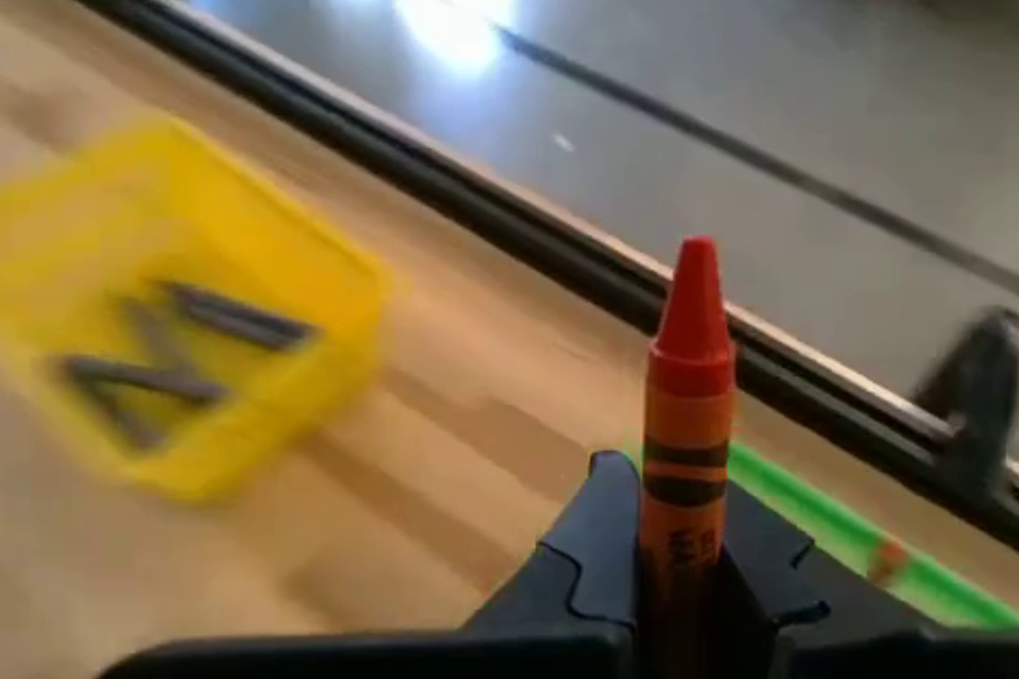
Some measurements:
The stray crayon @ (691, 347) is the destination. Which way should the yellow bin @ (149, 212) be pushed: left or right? right
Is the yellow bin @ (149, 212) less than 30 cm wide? yes
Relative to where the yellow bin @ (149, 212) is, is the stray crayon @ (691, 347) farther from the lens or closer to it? closer
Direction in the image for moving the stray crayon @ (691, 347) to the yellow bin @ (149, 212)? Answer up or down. up
